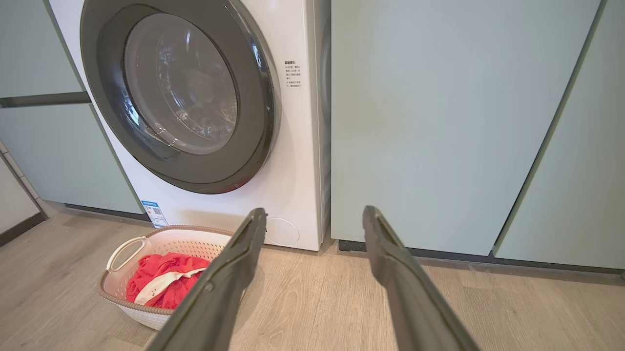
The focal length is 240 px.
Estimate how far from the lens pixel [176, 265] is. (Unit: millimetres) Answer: 565 millimetres
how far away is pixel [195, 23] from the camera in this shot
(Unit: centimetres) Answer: 43.4 centimetres
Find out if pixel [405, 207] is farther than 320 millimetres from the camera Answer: Yes
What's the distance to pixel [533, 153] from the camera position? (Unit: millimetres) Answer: 448 millimetres
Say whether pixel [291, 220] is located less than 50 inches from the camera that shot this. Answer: Yes
